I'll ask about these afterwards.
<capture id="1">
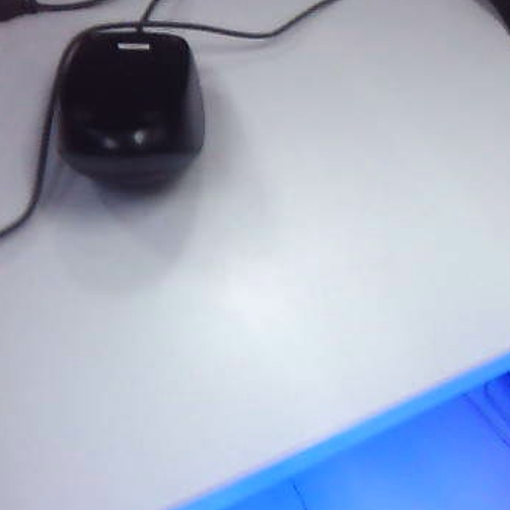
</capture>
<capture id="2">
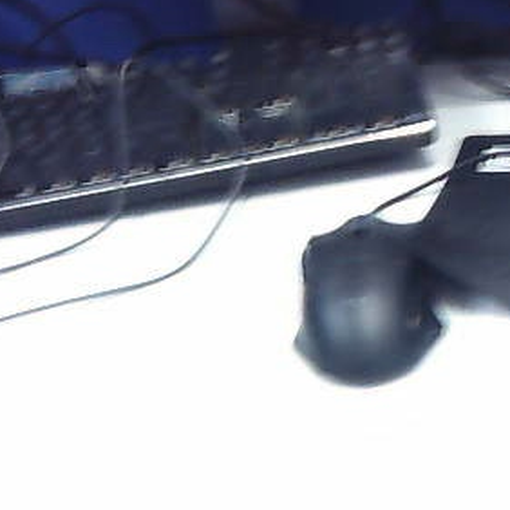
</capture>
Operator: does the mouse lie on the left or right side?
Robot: right
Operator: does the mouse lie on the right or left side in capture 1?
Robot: left
